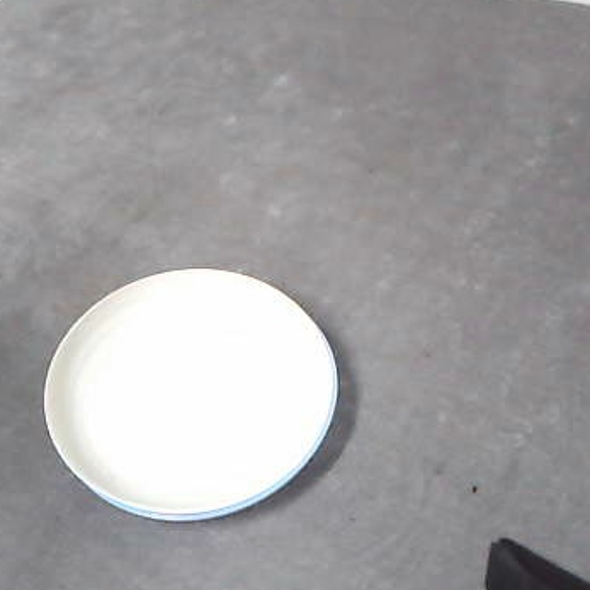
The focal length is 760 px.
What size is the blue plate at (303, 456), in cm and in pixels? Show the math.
Actual size ~ 20.0 cm
Opposite edges: (94, 490), (288, 295)
Size in the image = sqrt((288 - 94)**2 + (490 - 295)**2) = 275 px
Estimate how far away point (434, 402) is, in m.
0.522
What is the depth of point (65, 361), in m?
0.566
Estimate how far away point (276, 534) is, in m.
0.489
